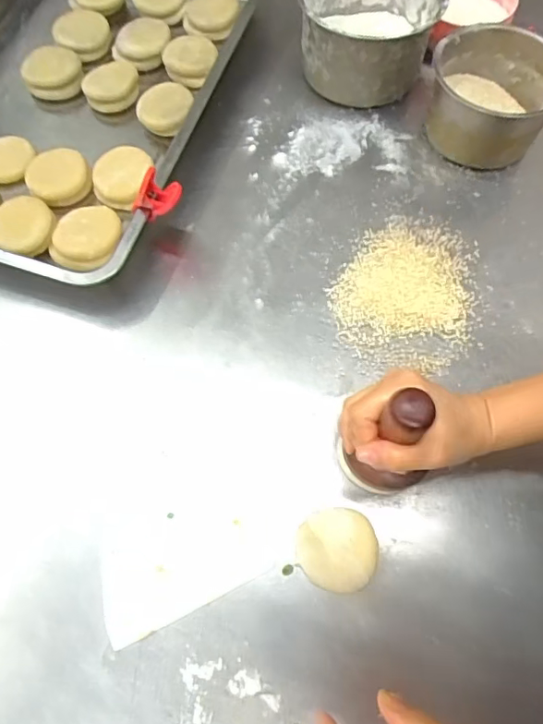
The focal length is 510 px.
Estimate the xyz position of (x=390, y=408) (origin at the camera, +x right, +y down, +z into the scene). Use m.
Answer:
(0.071, 0.028, 0.308)

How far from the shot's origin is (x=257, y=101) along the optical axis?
584 millimetres

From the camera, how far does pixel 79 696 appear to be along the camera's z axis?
35.7 centimetres

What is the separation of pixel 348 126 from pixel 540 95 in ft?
0.666

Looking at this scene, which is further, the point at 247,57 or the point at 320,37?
the point at 247,57

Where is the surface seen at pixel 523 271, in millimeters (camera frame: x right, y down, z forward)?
(240, -87, 491)

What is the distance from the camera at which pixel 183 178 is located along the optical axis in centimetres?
53.2

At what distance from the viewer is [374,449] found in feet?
1.106

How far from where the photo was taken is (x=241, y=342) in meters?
0.464

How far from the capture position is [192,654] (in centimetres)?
36.7

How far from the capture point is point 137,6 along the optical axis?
0.624 m

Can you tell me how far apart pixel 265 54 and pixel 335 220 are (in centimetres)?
27.0

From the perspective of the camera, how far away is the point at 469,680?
1.174 ft

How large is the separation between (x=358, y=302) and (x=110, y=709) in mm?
370

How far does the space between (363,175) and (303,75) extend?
160 millimetres

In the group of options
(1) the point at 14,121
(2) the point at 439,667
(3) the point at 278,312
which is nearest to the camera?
(2) the point at 439,667

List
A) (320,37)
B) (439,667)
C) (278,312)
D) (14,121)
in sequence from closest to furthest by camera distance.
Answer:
(439,667) → (278,312) → (320,37) → (14,121)

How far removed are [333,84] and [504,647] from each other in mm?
553

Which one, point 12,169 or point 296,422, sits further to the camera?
point 12,169

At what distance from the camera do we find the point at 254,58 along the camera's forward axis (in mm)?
621

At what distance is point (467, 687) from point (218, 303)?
0.360 m

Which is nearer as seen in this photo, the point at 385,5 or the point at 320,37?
the point at 320,37

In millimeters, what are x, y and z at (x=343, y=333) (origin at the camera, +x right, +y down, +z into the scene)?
(66, -25, 464)
